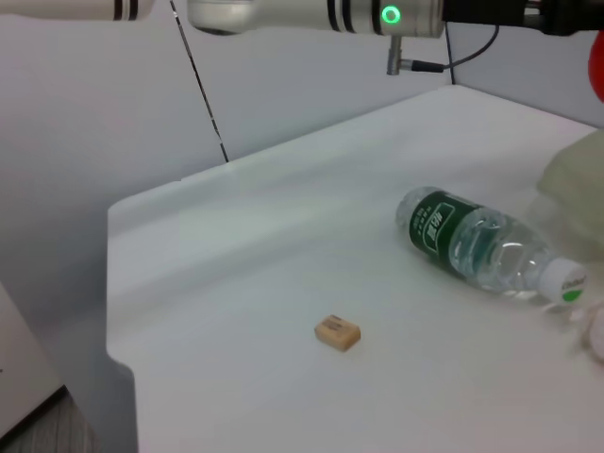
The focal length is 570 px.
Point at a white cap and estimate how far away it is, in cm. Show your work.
Pixel: (562, 280)
Endpoints: (551, 300), (575, 261)
Size in pixels = sqrt((575 - 551)^2 + (300 - 261)^2) = 46 px
Physical size ≈ 3.2 cm
Distance = focal length * physical size / size in pixels = 570 * 3.2 / 46 = 39.7 cm
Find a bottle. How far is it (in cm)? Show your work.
Pixel: (483, 245)
Endpoints: (473, 285), (506, 215)
Size in pixels = sqrt((506 - 473)^2 + (285 - 215)^2) = 77 px
Physical size ≈ 6.3 cm
Distance = focal length * physical size / size in pixels = 570 * 6.3 / 77 = 46.6 cm
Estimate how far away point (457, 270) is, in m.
0.482
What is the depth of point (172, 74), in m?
0.849
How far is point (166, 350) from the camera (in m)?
0.515
